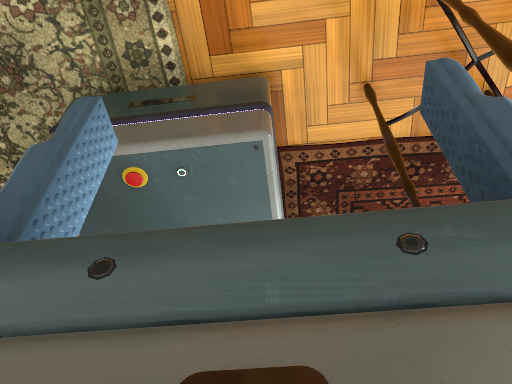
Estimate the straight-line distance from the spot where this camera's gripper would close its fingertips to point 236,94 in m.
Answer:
0.77

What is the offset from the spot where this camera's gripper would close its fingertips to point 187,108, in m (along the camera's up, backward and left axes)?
(0.134, -0.733, 0.138)

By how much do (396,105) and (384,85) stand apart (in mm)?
62

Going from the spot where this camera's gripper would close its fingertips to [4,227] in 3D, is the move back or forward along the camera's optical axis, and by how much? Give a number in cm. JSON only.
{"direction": "back", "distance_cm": 5.5}

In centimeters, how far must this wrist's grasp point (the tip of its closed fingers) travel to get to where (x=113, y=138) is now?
5.5

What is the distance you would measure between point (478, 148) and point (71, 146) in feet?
0.37

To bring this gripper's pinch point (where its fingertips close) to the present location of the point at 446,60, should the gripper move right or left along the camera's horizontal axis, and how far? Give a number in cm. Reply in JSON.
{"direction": "right", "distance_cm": 5.9}

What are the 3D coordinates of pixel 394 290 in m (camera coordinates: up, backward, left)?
(-0.014, -0.065, -0.020)

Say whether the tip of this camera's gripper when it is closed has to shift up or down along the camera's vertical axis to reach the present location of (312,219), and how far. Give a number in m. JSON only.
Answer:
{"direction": "down", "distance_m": 0.036}

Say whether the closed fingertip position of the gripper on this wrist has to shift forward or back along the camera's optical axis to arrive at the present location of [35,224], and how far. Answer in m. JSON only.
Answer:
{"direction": "back", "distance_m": 0.051}

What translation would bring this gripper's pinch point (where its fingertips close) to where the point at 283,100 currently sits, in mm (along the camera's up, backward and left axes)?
(180, -882, -61)

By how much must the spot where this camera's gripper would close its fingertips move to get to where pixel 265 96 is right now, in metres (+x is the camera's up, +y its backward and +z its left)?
(0.159, -0.740, -0.017)

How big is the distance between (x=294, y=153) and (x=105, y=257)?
41.99 inches

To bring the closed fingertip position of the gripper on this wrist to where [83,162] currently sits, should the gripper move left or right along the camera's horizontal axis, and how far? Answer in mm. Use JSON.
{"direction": "left", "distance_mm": 55}

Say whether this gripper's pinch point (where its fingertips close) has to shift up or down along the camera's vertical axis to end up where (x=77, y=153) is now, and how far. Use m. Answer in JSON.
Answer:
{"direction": "down", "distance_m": 0.020}

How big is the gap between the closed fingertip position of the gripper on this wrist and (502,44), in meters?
0.42

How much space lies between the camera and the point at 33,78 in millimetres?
1006

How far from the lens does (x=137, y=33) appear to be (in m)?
0.94

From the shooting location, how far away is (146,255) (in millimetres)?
76

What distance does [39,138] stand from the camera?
1.10 m
